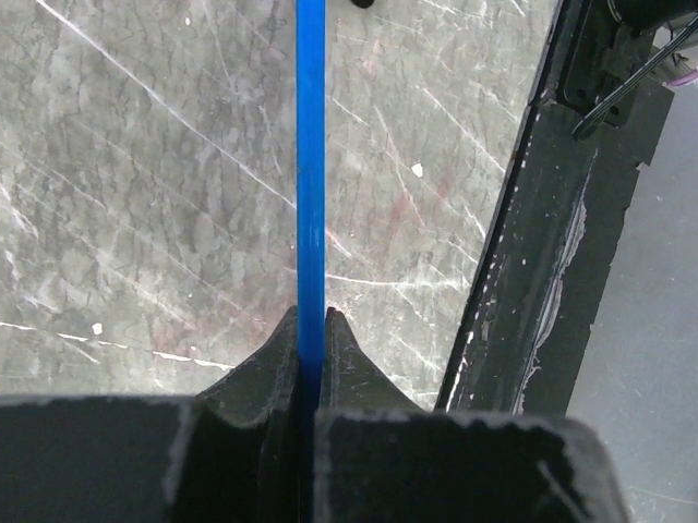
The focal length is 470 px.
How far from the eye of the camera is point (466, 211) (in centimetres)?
36.6

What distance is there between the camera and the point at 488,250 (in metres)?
0.38

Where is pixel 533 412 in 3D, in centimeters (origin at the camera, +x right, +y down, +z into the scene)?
(15.8, 12.9, 40.4)

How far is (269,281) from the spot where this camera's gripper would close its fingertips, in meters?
0.18

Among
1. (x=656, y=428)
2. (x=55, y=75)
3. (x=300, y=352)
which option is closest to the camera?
(x=300, y=352)

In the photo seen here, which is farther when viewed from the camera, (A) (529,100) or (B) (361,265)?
(A) (529,100)

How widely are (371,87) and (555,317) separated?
24.1 cm

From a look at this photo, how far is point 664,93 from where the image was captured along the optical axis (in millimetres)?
405

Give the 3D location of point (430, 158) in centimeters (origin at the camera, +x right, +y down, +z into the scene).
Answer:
(6.0, -7.7, 35.2)

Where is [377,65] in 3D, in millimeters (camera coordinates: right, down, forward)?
(20, -138, 331)

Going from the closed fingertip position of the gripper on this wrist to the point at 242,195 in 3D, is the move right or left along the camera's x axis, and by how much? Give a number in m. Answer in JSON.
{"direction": "left", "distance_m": 0.063}

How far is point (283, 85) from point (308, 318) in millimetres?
250

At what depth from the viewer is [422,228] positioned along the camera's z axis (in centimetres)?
35.7

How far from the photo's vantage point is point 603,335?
418mm

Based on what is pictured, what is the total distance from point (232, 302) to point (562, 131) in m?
0.29

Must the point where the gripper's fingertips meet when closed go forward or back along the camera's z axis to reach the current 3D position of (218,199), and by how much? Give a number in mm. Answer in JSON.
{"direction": "forward", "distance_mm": 161}

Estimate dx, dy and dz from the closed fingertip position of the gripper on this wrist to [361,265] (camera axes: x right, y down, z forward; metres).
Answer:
(0.018, -0.016, 0.197)

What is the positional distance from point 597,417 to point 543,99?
0.937 ft

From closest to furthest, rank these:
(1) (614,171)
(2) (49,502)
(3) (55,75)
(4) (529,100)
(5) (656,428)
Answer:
(2) (49,502), (3) (55,75), (4) (529,100), (1) (614,171), (5) (656,428)

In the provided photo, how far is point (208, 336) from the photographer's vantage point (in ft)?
1.05

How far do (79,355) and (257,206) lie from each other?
5.90 inches

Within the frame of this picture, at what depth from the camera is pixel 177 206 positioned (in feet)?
0.99

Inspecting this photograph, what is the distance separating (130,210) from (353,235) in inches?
5.91

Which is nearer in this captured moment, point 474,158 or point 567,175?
point 474,158

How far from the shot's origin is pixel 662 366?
0.45m

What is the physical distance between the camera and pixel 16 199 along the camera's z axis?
0.28m
